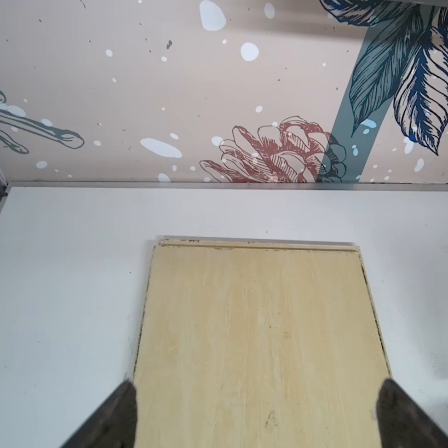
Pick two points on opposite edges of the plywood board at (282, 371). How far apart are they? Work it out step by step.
Physical size ≈ 29.3 cm
Opposite edges: (135, 371), (388, 371)
Size in the image = 388 − 135 = 253 px
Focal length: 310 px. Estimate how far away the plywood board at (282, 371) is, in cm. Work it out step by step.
Distance = focal length × physical size / size in the image = 310 × 29.3 / 253 = 35.9 cm
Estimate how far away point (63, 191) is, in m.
0.484
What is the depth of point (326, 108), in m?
0.485
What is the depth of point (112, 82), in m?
0.410
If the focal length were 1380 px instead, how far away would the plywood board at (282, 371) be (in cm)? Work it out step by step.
Distance = focal length × physical size / size in the image = 1380 × 29.3 / 253 = 159.8 cm
